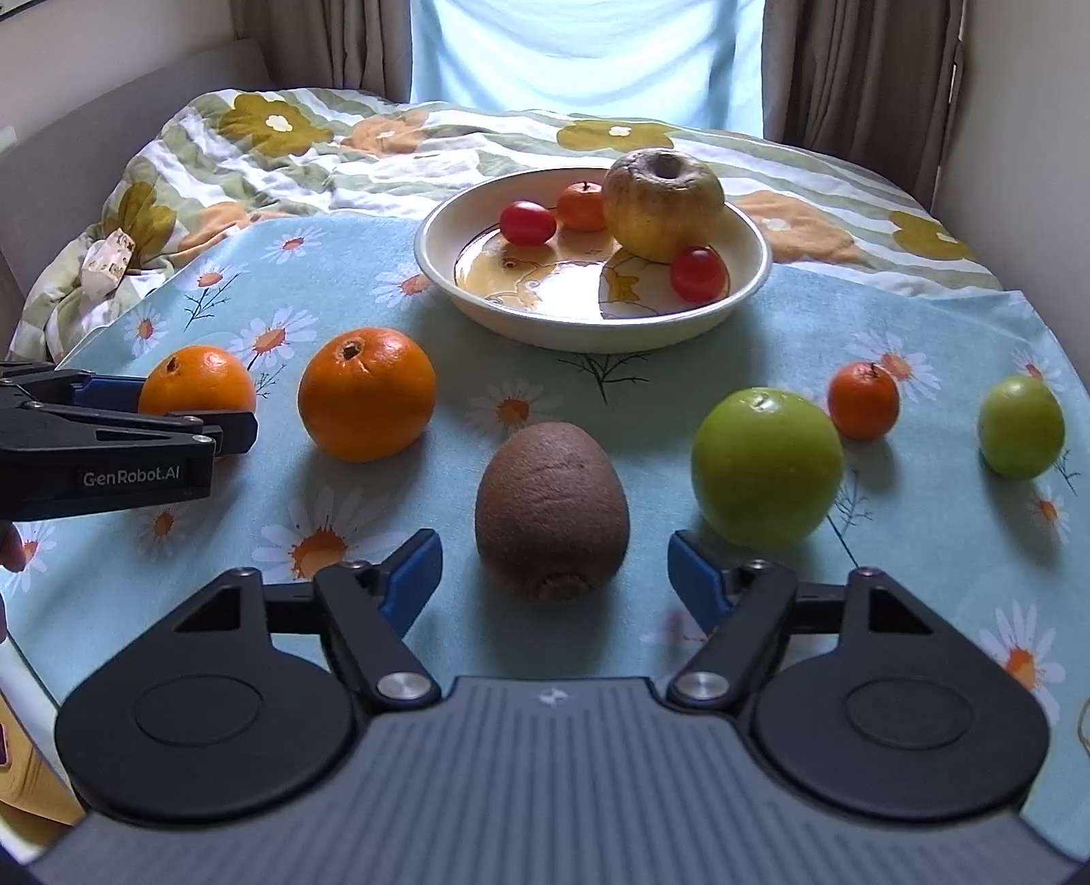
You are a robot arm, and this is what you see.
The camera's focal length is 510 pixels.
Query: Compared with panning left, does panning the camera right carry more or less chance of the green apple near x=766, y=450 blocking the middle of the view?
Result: more
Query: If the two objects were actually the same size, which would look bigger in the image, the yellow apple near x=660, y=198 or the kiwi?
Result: the kiwi
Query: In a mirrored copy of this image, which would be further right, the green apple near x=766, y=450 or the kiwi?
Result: the kiwi
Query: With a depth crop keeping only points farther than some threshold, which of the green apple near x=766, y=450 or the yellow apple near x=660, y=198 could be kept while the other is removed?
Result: the yellow apple
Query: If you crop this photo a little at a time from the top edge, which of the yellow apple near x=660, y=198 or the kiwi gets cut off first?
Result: the yellow apple
